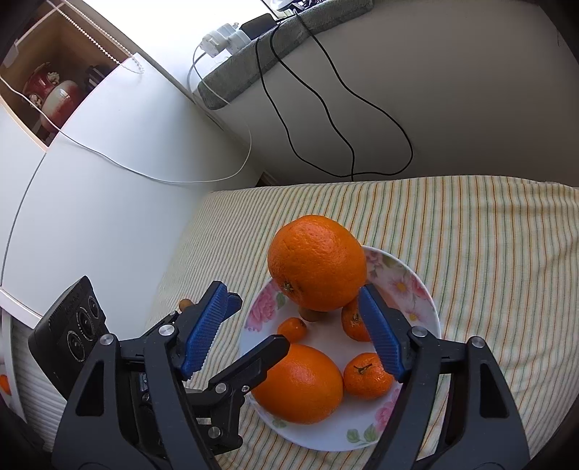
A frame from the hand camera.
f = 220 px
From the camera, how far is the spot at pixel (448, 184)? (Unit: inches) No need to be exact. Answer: 7 in
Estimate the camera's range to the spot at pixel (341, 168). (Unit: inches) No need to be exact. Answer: 18 in
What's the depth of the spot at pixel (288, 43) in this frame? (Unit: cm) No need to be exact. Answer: 24 cm
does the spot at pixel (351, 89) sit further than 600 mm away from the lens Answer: Nope
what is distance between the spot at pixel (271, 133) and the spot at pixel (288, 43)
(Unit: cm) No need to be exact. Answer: 21 cm
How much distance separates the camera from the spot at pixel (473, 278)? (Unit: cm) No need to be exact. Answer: 13 cm
